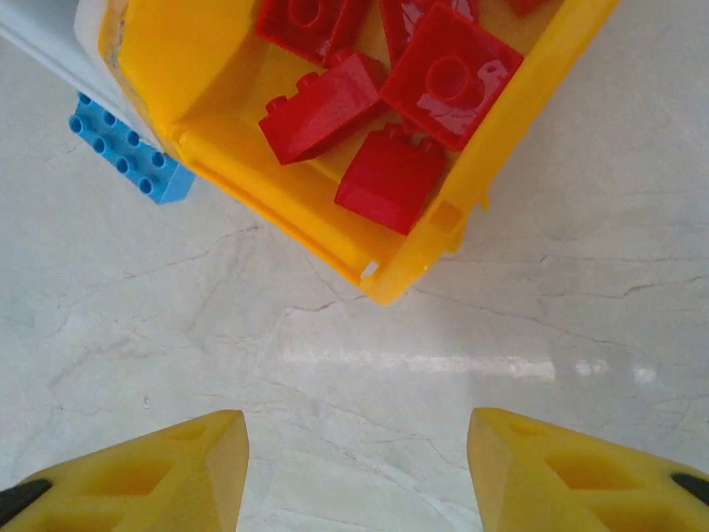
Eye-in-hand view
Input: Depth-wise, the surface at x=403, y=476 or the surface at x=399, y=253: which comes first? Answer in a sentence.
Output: I'd say the surface at x=399, y=253.
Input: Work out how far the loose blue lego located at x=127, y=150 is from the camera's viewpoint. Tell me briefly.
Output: Roughly 21.3 cm.
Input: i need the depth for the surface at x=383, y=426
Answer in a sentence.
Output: Its depth is about 23.6 cm.
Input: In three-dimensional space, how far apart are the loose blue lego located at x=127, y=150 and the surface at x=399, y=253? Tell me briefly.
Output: About 15.9 cm, straight-line.
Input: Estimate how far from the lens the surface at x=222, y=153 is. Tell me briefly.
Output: Looks like 17.1 cm.
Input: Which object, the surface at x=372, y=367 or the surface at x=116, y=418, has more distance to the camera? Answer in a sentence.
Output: The farther one is the surface at x=116, y=418.
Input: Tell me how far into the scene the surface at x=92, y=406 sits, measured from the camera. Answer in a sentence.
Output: The camera is 31.5 cm from the surface at x=92, y=406.
